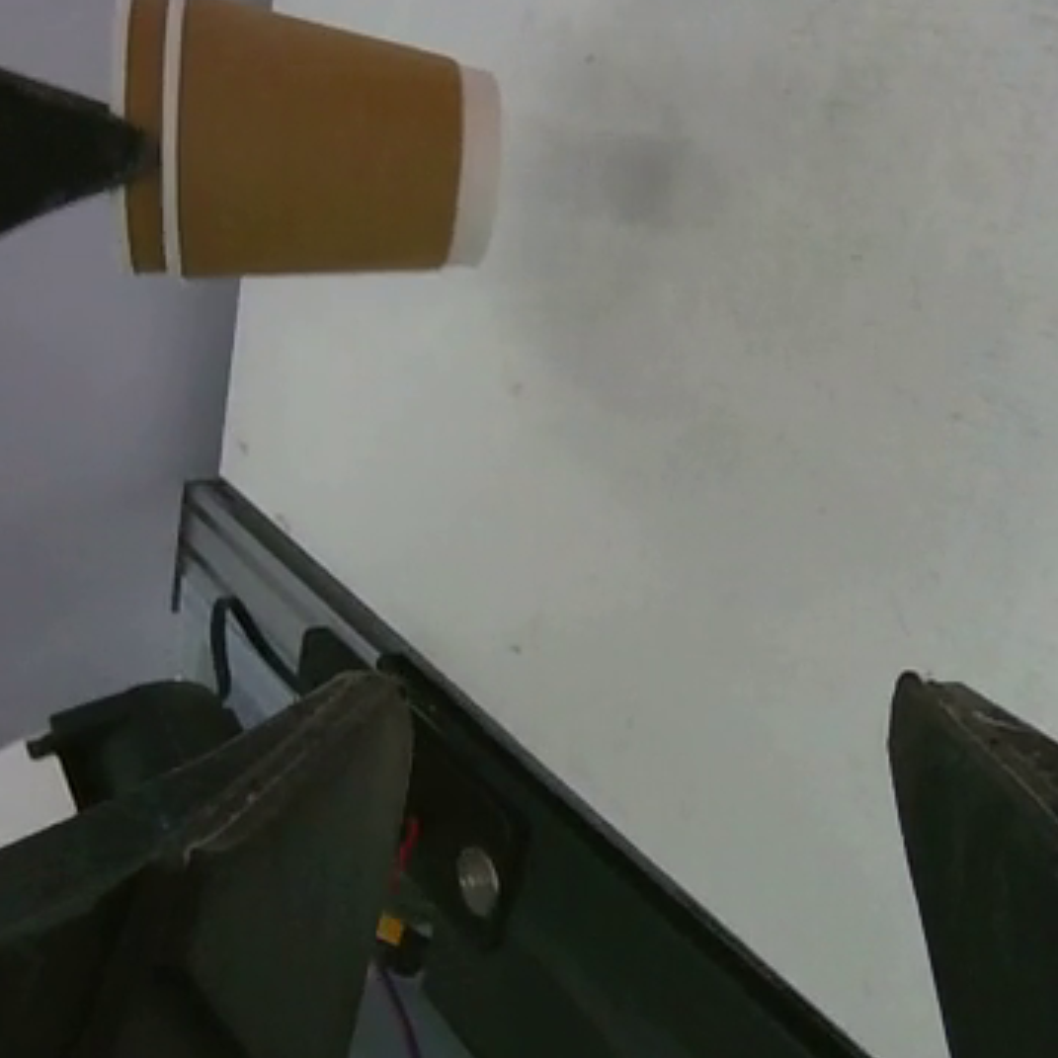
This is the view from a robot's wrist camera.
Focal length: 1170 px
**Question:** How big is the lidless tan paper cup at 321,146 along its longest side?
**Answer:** close to 100 millimetres

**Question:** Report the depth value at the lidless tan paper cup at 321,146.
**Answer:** It's about 320 millimetres away.

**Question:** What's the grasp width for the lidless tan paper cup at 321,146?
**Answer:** About 68 millimetres.

